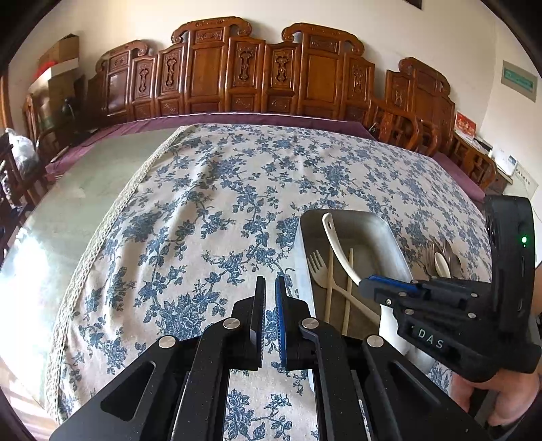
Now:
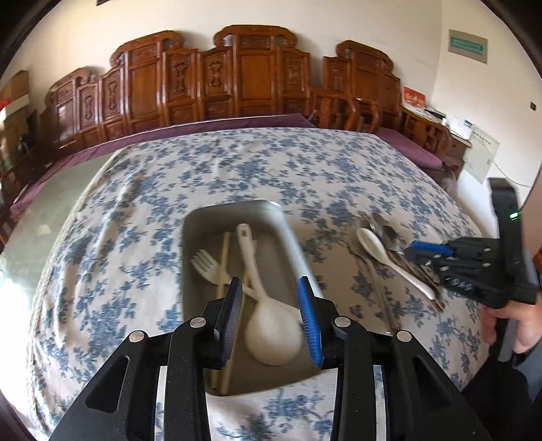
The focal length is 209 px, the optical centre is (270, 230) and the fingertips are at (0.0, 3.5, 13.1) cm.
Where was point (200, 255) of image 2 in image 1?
[314, 256]
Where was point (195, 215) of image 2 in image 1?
[308, 214]
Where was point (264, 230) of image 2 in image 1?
[360, 240]
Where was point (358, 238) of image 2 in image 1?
[435, 262]
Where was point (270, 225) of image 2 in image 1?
[368, 237]
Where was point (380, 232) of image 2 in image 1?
[449, 258]
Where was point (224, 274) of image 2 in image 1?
[332, 279]
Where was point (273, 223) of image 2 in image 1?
[373, 235]
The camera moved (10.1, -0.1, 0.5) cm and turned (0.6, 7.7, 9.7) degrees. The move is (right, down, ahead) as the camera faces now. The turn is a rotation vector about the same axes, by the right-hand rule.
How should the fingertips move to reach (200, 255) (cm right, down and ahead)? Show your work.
Same point in image 1: (314, 256)
Lens distortion: small
Corrected for the turn = (314, 256) rotated by (-0.6, -7.7, -9.7) degrees = (289, 252)
Disparity in x = 289 − 200 = 89 px
Pixels from centre = 289 − 270 = 19 px
Depth = (focal length × move right − pixels from centre × move ahead) / disparity = (209 × 10.1 − 19 × 0.5) / 89 = (2110.9 − 9.5) / 89 = 2101.4 / 89 = 23.6 cm
Right of the camera ≈ -8.3 cm
Down from the camera ≈ 2.9 cm
From the fingertips = (right, down, depth) − fingertips = (-8.3, 2.9, 23.6) − (0.0, 3.5, 13.1) = (-8.3, -0.6, 10.5) cm
If I closed now, would that point be between the fingertips? no
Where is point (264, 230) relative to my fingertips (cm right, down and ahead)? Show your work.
Same point in image 1: (360, 240)
Lens distortion: too large to triangulate
Estimated depth ≈ 29.0 cm
Right of the camera = (x − centre x) × depth / focal length = (264 − 270) × 29.0 / 209 = -0.8 cm
Down from the camera = (y − centre y) × depth / focal length = (230 − 230) × 29.0 / 209 = 0.0 cm
From the fingertips = (right, down, depth) − fingertips = (-0.8, 0.0, 29.0) − (0.0, 3.5, 13.1) = (-0.8, -3.5, 15.9) cm
If I closed now, would that point be between the fingertips? no
